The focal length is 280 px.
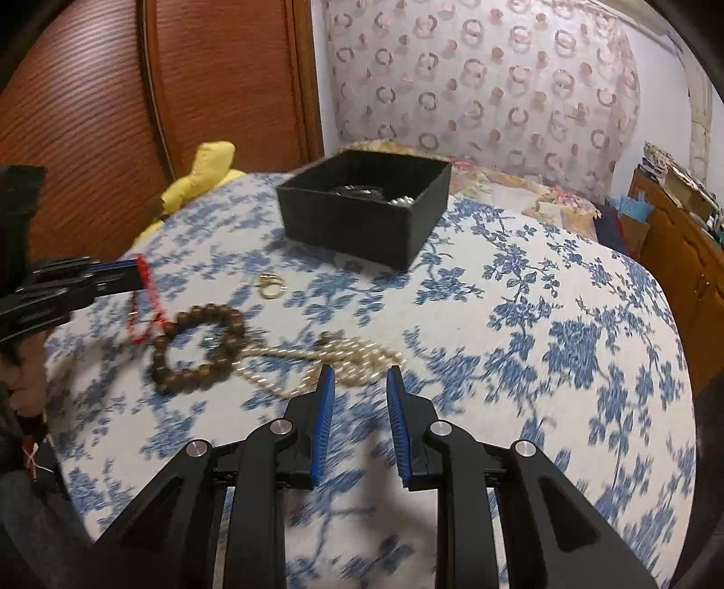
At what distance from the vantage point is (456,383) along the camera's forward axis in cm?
15.1

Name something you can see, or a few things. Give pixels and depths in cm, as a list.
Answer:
- beads [195,349]: 17.8 cm
- pearls [344,358]: 16.4 cm

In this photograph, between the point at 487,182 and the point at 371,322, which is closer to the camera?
the point at 371,322

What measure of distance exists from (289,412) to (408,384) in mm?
83

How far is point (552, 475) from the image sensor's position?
0.051 meters

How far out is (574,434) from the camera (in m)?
0.115

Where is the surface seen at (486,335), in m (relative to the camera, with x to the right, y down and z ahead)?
(0.084, 0.020, 0.172)

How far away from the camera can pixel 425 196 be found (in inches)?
7.78

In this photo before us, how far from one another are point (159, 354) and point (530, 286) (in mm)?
294

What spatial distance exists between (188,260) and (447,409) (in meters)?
0.286

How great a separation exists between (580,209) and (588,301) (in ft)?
3.603

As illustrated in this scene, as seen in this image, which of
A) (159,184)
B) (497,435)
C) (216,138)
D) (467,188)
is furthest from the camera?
(467,188)

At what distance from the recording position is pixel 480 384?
14.8cm

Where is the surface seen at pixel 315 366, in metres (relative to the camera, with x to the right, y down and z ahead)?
(-0.027, 0.037, 0.166)

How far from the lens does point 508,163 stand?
1.600 meters

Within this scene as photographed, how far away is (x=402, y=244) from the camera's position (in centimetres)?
20.2

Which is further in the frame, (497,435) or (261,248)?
(261,248)

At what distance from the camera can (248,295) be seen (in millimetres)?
214
